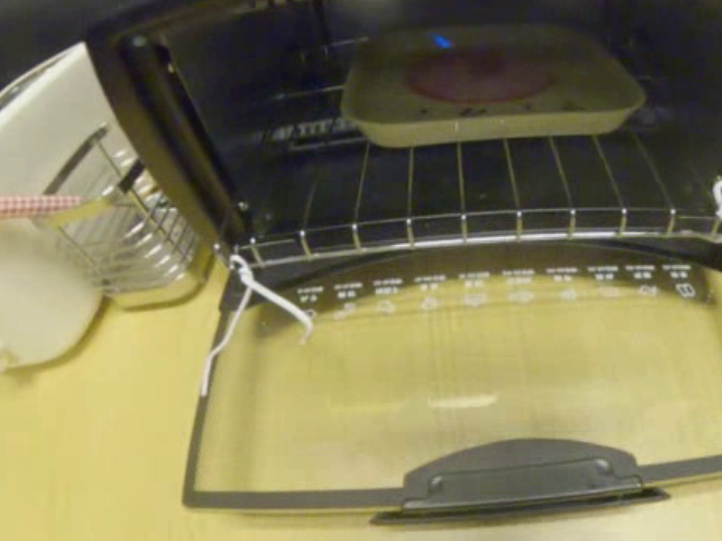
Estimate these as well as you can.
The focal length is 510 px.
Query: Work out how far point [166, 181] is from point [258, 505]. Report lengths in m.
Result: 0.165
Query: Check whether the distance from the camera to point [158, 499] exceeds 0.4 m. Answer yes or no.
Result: No
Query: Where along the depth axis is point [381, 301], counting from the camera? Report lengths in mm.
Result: 261
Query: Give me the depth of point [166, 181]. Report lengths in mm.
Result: 224
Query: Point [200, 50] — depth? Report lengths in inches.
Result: 7.4
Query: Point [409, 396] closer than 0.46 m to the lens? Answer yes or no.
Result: Yes
